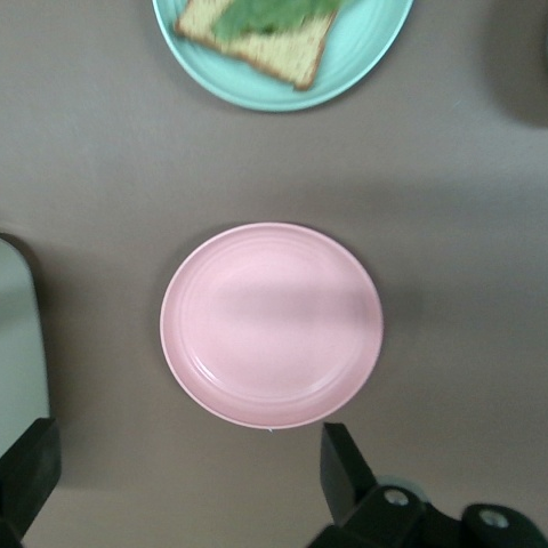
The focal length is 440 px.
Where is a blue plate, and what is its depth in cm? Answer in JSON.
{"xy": [367, 25], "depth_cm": 34.3}
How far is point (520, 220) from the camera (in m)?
0.376
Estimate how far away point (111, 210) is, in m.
0.407
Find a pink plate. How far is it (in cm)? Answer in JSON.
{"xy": [273, 319], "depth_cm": 41.8}
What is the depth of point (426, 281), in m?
0.397
